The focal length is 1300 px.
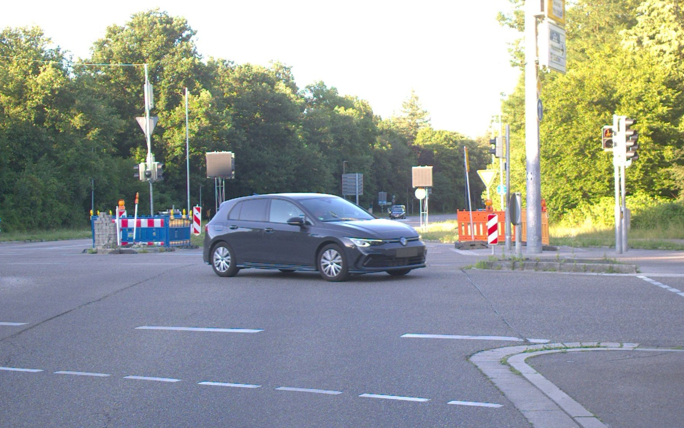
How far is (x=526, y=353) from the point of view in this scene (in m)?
12.2

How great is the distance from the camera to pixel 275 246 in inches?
860

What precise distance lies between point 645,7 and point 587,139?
74.5ft

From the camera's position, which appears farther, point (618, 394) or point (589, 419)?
point (618, 394)

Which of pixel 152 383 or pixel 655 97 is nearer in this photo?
pixel 152 383

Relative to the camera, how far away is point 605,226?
2097 inches

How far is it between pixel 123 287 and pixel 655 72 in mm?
46211

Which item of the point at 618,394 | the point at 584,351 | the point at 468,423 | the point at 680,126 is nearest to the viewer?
the point at 468,423

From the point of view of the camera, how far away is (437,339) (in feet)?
42.8

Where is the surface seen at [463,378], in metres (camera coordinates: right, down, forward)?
(0.98, 1.32, 10.53)

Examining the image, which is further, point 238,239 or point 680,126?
point 680,126

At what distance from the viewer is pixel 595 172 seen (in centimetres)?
5974

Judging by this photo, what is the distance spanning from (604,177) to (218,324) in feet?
153

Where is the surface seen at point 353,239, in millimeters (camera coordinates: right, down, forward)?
(186, 413, 21055)

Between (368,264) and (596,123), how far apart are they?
134 feet

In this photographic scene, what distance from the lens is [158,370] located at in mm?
11061

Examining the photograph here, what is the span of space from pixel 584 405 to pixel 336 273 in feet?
38.8

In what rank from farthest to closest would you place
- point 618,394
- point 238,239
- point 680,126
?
point 680,126 → point 238,239 → point 618,394

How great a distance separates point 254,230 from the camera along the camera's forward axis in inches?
882

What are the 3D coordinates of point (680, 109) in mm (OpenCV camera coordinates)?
(15847, -4853, 60829)

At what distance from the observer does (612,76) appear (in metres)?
61.9

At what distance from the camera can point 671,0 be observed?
6626 centimetres

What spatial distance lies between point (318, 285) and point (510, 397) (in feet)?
34.5
